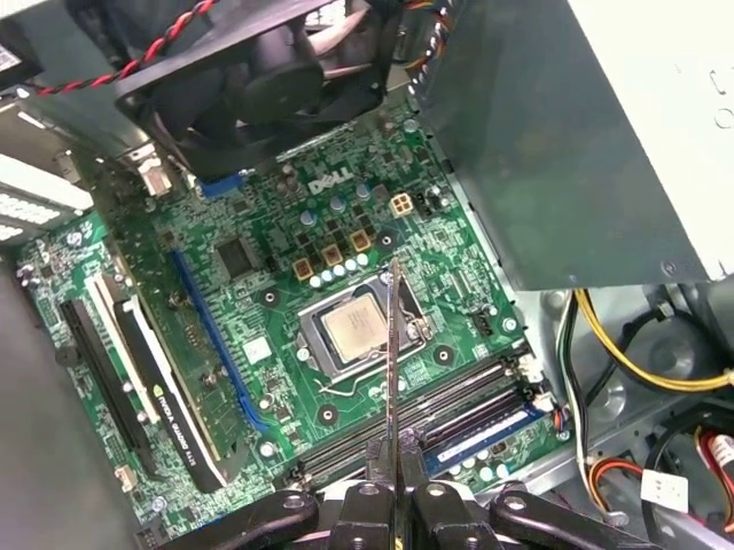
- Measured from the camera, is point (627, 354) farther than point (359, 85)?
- yes
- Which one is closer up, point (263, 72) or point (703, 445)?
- point (263, 72)
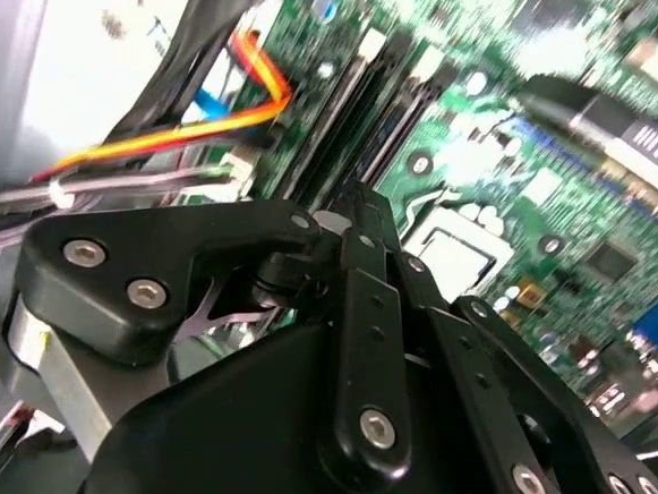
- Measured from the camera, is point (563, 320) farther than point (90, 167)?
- yes
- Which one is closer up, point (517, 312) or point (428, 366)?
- point (428, 366)
